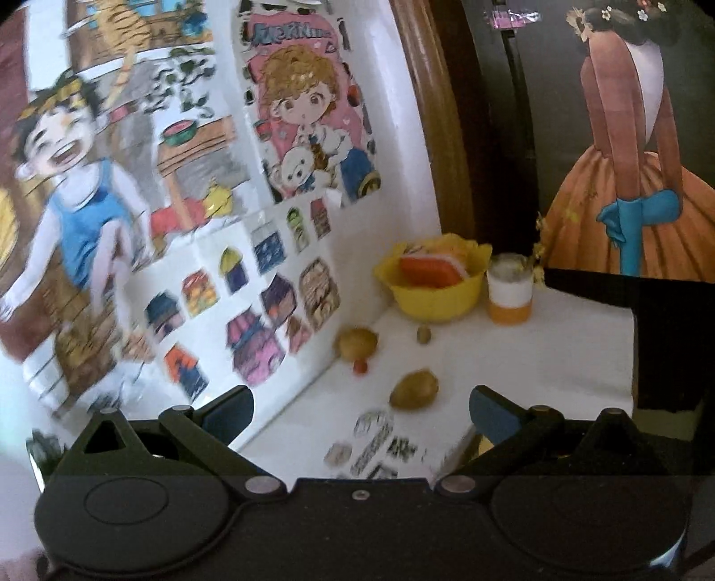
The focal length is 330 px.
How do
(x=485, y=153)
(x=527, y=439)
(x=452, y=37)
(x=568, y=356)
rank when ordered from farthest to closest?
(x=485, y=153), (x=452, y=37), (x=568, y=356), (x=527, y=439)

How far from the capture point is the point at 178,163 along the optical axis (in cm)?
31.7

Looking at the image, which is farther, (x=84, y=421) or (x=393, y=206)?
(x=393, y=206)

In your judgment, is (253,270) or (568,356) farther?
(568,356)

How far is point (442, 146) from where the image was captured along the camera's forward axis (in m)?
0.58

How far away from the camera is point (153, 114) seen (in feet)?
0.90

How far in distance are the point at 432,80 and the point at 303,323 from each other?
49.5 cm

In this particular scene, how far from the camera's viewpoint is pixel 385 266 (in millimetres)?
647

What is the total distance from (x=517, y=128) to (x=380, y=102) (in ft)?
1.13

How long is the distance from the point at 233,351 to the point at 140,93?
34.7cm

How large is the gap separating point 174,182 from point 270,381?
304 millimetres

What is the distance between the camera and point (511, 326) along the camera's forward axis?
545 millimetres

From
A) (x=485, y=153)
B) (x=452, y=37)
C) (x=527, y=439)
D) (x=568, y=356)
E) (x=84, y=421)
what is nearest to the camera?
(x=527, y=439)

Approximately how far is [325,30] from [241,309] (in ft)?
1.59

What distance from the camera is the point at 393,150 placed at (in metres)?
0.63

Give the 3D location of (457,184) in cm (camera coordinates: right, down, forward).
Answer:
(18.9, -24.4, 60.6)

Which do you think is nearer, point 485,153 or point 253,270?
point 253,270

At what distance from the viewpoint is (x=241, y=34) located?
0.32 m

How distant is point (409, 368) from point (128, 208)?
458 mm

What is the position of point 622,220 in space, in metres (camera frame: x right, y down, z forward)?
(0.657, -0.222, 0.630)

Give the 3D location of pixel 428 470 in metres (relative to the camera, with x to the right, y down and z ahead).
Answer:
(0.082, 0.198, 0.369)

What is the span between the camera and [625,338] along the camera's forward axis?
17.10 inches

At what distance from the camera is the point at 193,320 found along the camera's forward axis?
36.7 cm
